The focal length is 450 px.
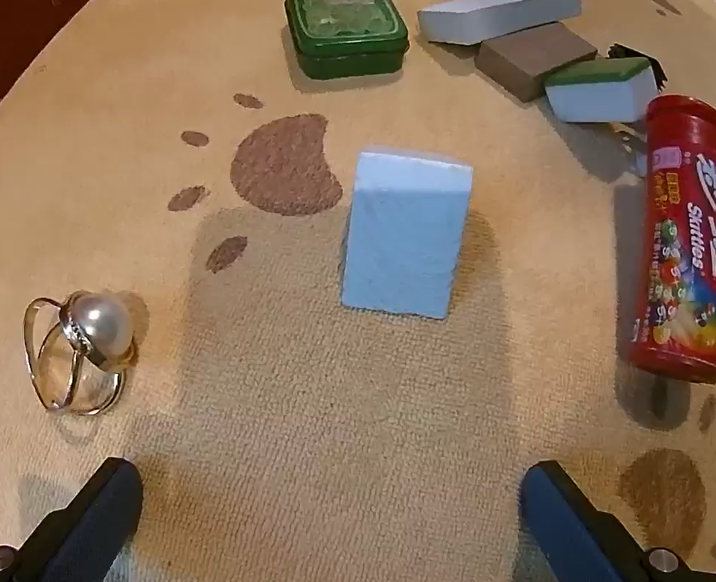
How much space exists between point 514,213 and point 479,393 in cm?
6.2

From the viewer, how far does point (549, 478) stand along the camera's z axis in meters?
0.095

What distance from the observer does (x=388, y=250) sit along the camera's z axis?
0.393ft

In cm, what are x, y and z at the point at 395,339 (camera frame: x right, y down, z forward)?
(1.0, 1.3, 12.4)

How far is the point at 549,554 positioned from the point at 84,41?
0.917 ft

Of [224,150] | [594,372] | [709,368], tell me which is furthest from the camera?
[224,150]

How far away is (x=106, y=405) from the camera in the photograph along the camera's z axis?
0.109m

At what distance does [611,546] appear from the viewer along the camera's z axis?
66mm

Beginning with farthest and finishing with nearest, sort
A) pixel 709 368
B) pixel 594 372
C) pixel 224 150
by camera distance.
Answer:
pixel 224 150, pixel 594 372, pixel 709 368

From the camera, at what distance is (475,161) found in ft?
0.493

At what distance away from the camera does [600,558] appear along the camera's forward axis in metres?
0.065

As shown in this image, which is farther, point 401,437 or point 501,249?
point 501,249

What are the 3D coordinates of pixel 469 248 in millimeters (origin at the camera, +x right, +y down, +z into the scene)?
(35, -13, 137)

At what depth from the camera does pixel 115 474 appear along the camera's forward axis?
0.296ft

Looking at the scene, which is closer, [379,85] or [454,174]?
[454,174]

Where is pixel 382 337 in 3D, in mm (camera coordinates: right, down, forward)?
(7, 13, 124)

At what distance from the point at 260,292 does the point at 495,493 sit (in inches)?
3.43

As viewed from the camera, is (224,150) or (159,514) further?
(224,150)

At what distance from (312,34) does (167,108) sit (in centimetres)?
6.1

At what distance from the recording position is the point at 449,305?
129mm

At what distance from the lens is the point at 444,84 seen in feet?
0.539

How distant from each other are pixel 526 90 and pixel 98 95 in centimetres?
17.6

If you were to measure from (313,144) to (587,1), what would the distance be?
21.4cm
